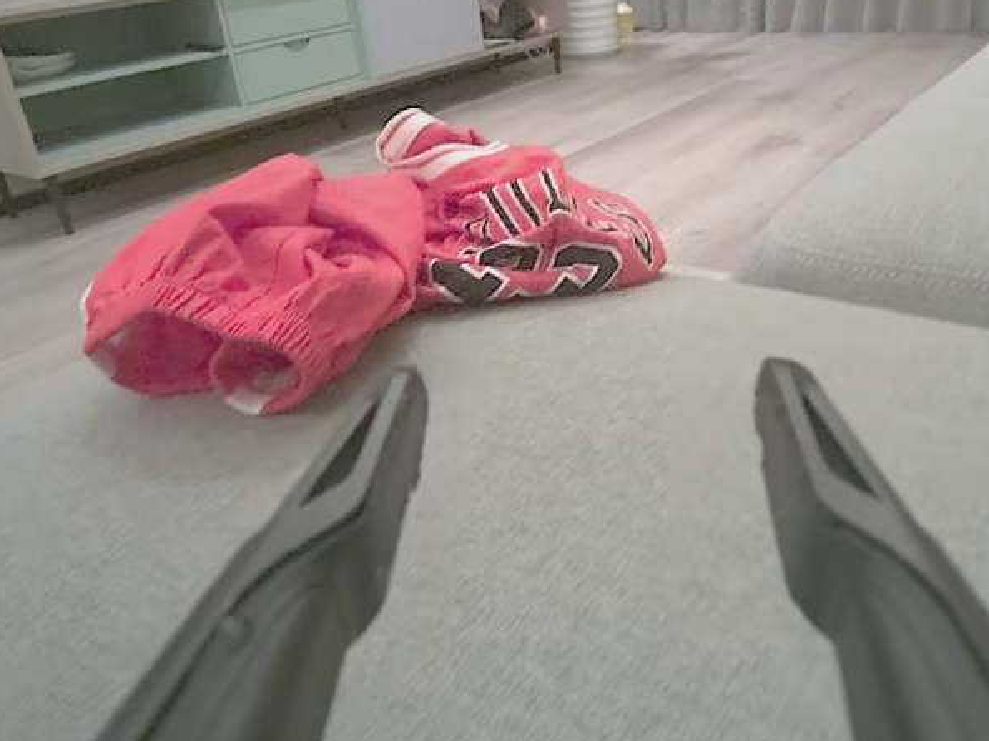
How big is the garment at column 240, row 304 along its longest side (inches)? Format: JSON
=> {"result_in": 7}
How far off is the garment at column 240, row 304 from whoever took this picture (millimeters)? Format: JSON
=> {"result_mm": 346}
